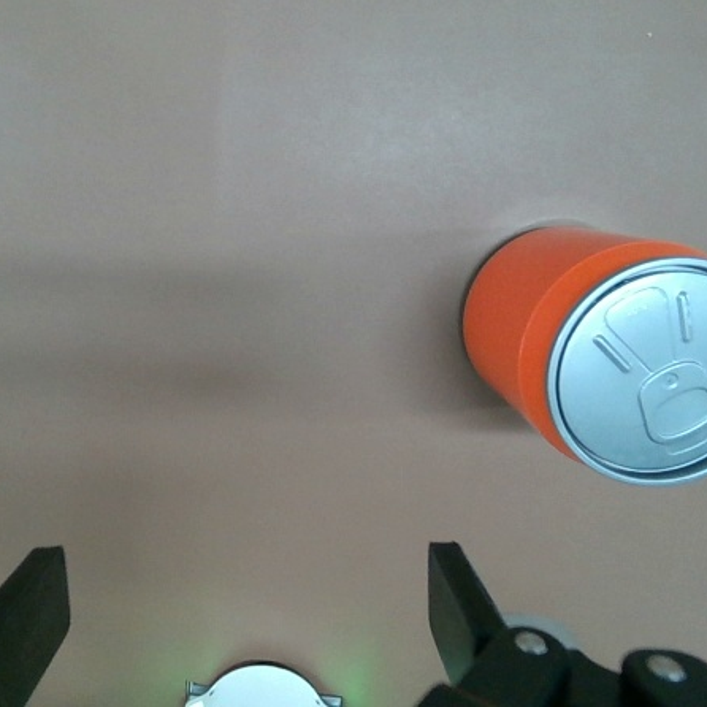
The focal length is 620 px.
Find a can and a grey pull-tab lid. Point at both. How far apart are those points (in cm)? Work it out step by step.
Can: pixel (639, 351), depth ≈ 41.9 cm
Grey pull-tab lid: pixel (668, 378), depth ≈ 42.2 cm
Difference in the image plane ≈ 2.9 cm
Depth difference = 42.2 - 41.9 = 0.3 cm
Distance = √(difference in the image plane² + depth difference²) = √(2.9² + 0.3²) = 2.9 cm
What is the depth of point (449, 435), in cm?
65.3
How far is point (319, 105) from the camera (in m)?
0.581
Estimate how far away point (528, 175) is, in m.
0.590
